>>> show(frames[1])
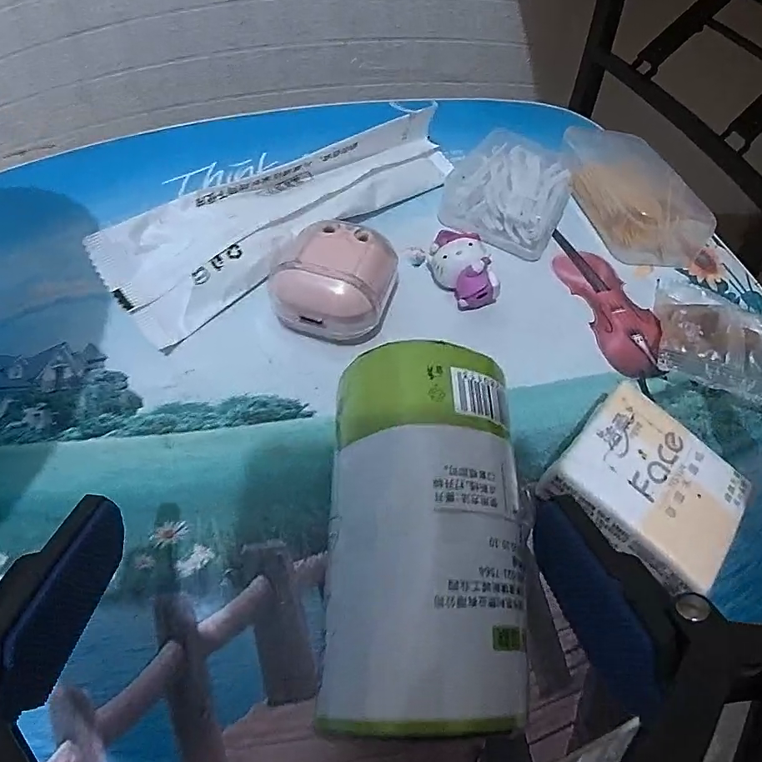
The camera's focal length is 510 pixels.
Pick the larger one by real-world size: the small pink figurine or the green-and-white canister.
The green-and-white canister.

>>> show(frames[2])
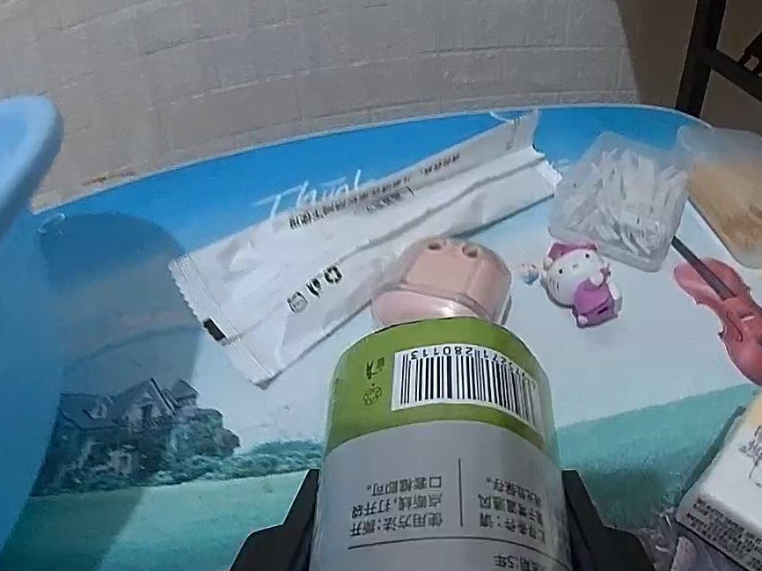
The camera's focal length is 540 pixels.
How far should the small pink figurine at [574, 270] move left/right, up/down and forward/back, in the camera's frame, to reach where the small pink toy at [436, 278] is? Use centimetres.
5.0 centimeters left, then 0.6 centimeters down, then 2.1 centimeters back.

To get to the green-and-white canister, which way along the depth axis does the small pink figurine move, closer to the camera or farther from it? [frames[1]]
Closer.

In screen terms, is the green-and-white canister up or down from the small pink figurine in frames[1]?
Down.

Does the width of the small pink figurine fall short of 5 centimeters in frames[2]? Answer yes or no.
Yes.

